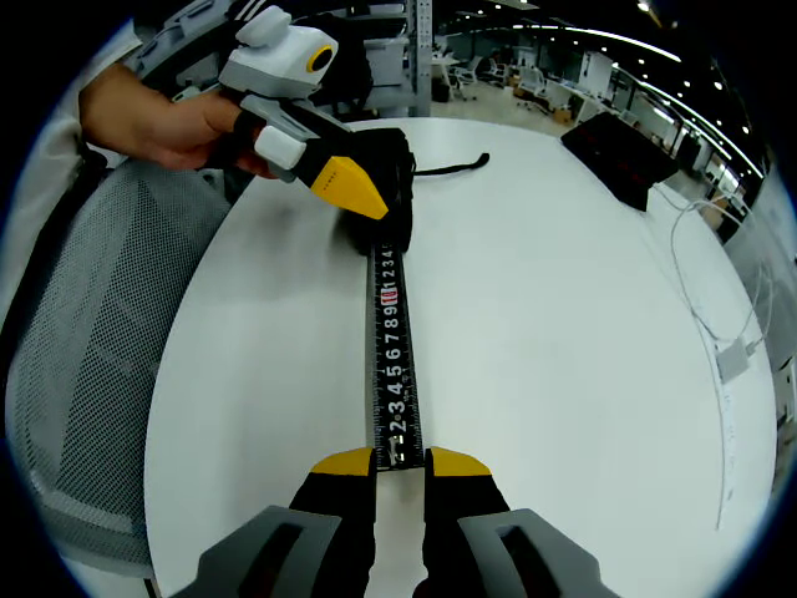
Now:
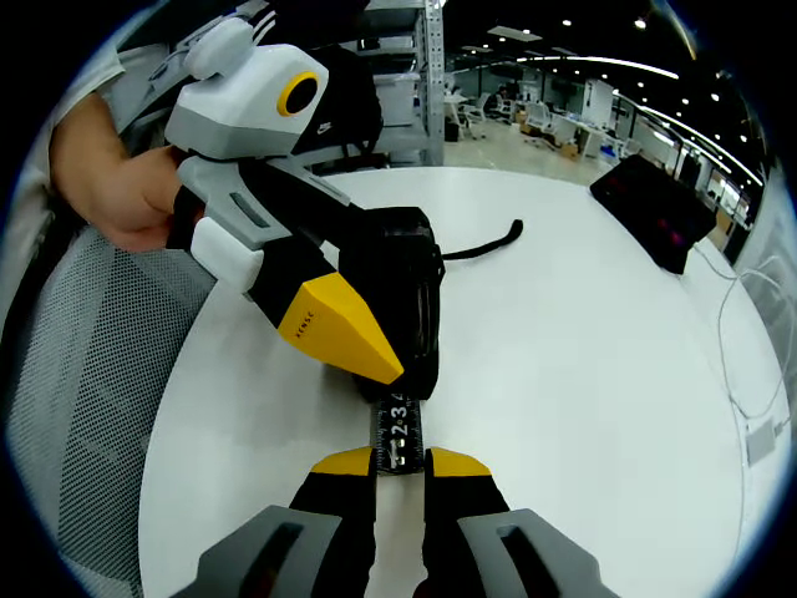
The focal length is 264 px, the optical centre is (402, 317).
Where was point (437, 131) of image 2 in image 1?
[424, 90]
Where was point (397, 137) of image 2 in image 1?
[386, 96]
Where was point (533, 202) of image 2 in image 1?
[505, 147]
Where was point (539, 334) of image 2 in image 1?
[494, 225]
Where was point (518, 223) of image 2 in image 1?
[486, 155]
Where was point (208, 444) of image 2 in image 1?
[228, 311]
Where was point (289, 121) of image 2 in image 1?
[312, 76]
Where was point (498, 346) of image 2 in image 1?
[460, 229]
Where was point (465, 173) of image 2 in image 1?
[444, 122]
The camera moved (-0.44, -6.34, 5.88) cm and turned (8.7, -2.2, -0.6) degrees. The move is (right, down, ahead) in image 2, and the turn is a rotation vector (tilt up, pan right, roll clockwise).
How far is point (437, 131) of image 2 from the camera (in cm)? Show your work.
In image 1: (424, 90)
Lens distortion: too large to triangulate
Estimated depth ≈ 68.8 cm
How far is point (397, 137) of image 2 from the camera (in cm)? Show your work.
In image 1: (386, 96)
Lens distortion: too large to triangulate
Estimated depth ≈ 77.0 cm
